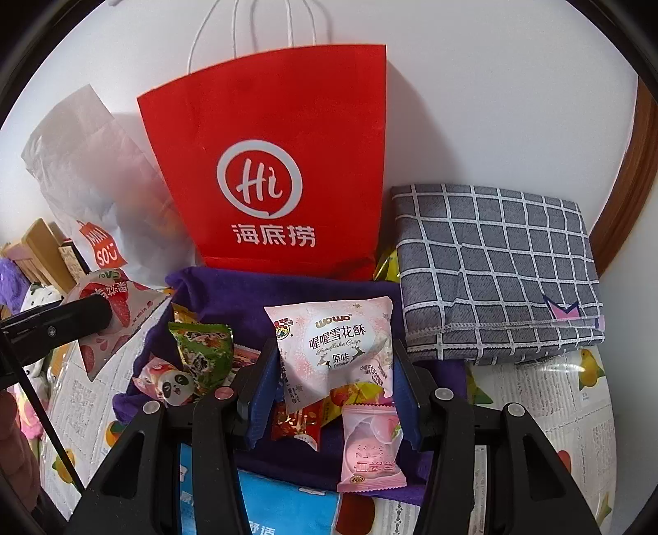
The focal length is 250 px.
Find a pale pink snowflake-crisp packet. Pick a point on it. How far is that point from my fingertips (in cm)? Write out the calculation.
Where the fingertips would meet: pixel (336, 350), depth ≈ 12.9 cm
Pale pink snowflake-crisp packet: pixel (332, 344), depth ≈ 10.3 cm
Forward = object depth − fingertip depth = 10.3 − 12.9 = -2.6 cm
Right of the fingertips ≈ -0.2 cm
Down from the fingertips ≈ -1.0 cm
Distance = √(forward² + right² + down²) = √((-2.6)² + (-0.2)² + (-1.0)²) = 2.8 cm
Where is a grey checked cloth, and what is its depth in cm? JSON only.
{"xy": [499, 279], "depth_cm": 24.8}
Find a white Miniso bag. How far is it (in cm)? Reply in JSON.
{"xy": [122, 201], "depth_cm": 20.8}
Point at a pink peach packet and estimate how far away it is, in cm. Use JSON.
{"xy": [373, 429], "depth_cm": 16.6}
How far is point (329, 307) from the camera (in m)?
0.117
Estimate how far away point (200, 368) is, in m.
0.188
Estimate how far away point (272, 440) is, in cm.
19.7
